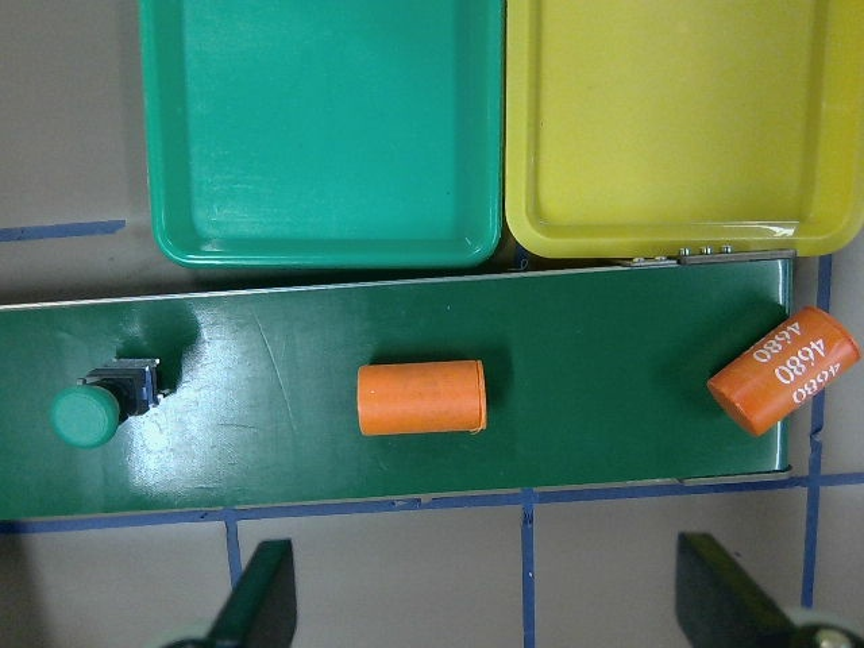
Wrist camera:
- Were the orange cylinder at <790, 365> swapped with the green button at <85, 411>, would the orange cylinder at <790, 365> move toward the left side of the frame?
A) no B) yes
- B
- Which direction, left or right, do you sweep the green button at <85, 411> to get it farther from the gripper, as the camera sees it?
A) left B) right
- A
